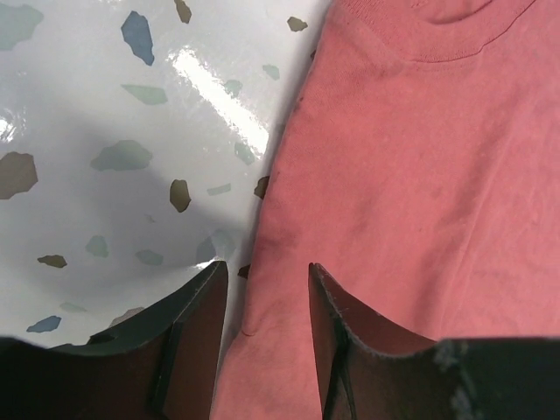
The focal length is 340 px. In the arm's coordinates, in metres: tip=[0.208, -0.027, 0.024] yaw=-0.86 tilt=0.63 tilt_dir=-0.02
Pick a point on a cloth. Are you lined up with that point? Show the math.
Cloth: pixel (415, 184)
Going straight down, the gripper lands at: (251, 251)
Gap right in the image: about 0.104 m
Gap up in the image: about 0.018 m
Image right, in the arm's axes = (cos(yaw), sin(yaw)) = (cos(-0.86), sin(-0.86)) = (0.652, -0.758)
Image up, in the arm's axes = (-sin(yaw), cos(yaw)) = (0.758, 0.652)
Move = gap right * image right + gap up * image up = 0.104 * (0.652, -0.758) + 0.018 * (0.758, 0.652) = (0.081, -0.067) m
Target = tip + move = (0.208, -0.027) + (0.081, -0.067) = (0.289, -0.094) m
Length of the move = sqrt(0.081^2 + (-0.067)^2) = 0.105 m
Lined up (within 0.02 m)? 0.105 >= 0.02, so no
